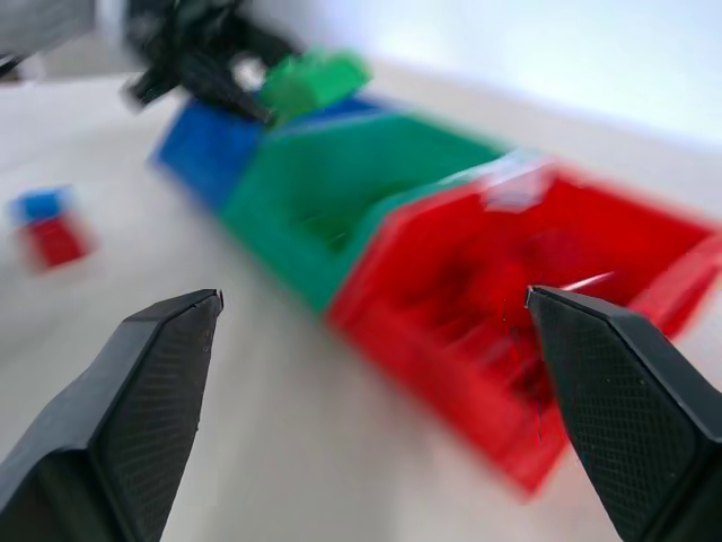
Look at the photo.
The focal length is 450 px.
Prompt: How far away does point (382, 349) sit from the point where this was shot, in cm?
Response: 22.0

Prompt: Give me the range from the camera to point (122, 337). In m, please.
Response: 0.070

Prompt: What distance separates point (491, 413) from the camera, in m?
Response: 0.184

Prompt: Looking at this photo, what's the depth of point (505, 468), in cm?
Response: 18.2

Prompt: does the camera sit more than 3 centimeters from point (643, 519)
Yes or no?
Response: yes

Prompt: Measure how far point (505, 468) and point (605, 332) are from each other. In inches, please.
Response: 5.2

